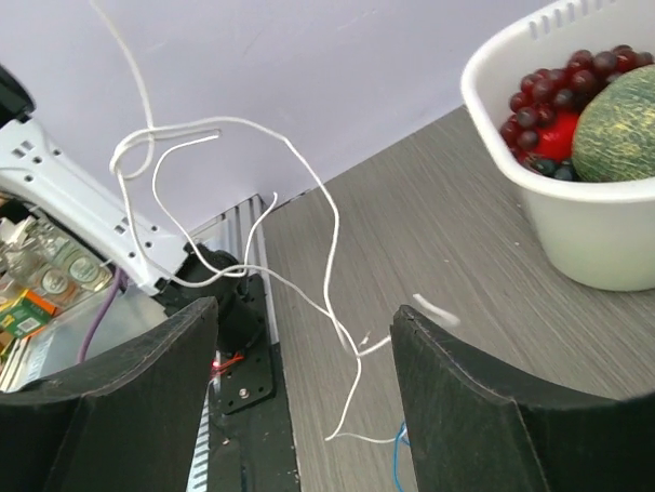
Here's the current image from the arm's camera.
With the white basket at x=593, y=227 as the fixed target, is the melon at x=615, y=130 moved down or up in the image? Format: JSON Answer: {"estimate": "down"}
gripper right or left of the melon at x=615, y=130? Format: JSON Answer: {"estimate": "left"}
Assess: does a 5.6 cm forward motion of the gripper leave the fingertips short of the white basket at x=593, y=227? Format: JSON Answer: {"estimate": true}
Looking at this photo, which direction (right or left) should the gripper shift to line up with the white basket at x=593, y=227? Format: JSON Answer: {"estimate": "right"}
